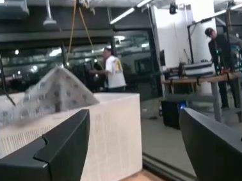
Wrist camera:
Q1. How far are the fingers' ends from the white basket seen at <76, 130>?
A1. 0.04 meters from the fingertips.

